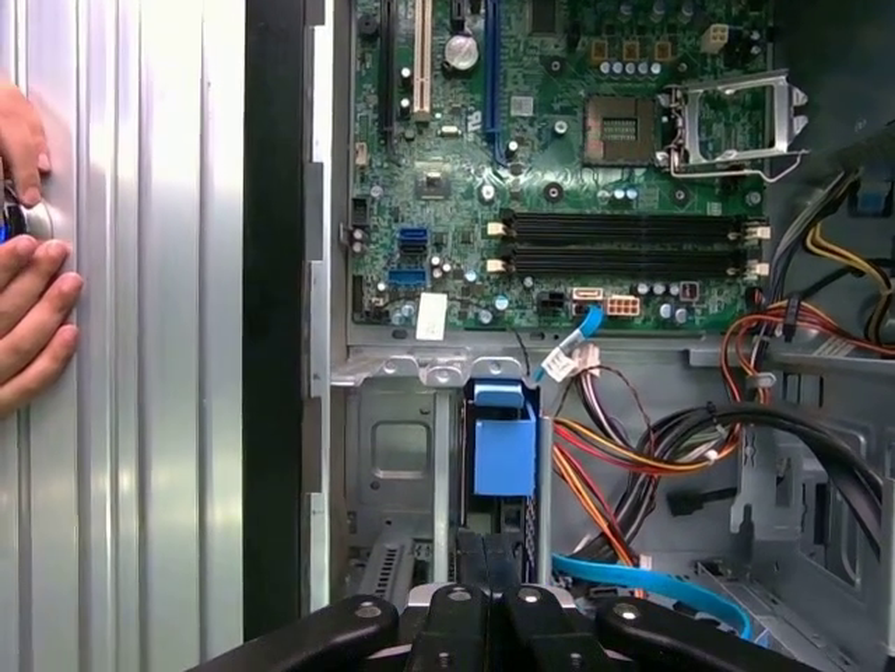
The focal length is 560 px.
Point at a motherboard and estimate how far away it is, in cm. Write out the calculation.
Location: (520, 192)
Endpoints: (352, 161), (734, 167)
Apparent size = sqrt((734 - 352)**2 + (167 - 161)**2) = 382 px
True size ~ 22.2 cm
Depth = focal length * true size / apparent size = 560 * 22.2 / 382 = 32.5 cm
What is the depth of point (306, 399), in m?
0.180
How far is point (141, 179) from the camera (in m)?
0.351
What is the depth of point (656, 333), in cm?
33.7
